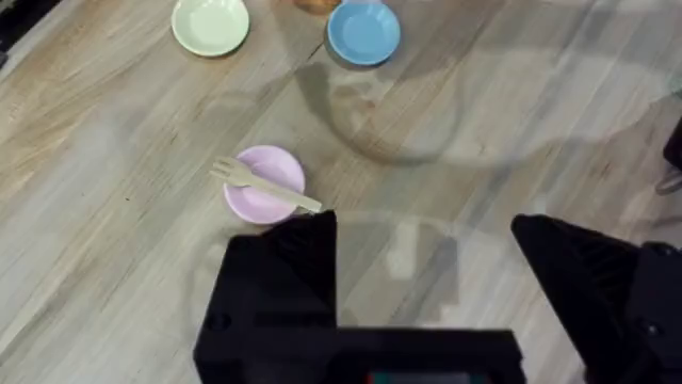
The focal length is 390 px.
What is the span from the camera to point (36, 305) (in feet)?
1.174

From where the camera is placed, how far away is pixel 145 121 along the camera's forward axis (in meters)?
0.395

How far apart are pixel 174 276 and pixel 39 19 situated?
0.996ft

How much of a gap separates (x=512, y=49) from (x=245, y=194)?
340 mm

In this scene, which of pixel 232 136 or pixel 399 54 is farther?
pixel 399 54

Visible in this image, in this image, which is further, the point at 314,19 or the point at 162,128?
the point at 314,19

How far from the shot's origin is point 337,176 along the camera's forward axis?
15.83 inches

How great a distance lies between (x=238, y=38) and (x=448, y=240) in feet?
1.000

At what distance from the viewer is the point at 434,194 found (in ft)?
1.336

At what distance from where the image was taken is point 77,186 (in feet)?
1.242

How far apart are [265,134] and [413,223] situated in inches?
7.04

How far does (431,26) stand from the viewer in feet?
1.446

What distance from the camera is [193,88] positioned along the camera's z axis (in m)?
0.405

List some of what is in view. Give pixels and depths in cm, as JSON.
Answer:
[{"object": "pink plate", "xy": [266, 170], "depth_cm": 39.1}]

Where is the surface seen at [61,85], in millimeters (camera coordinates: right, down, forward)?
(-281, -112, 394)

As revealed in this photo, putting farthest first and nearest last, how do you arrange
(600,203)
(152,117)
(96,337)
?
(600,203) → (152,117) → (96,337)

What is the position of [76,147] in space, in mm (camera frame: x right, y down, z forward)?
(-260, -48, 385)

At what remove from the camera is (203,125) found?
39.9 centimetres
